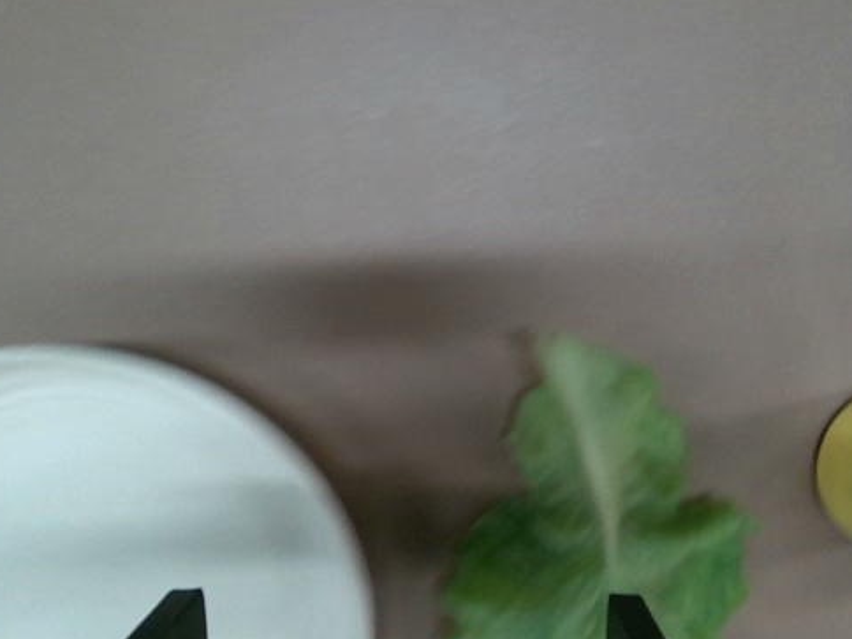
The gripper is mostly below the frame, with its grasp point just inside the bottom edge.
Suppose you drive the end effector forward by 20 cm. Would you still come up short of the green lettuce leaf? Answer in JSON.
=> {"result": false}
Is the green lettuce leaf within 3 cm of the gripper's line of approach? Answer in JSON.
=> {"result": false}
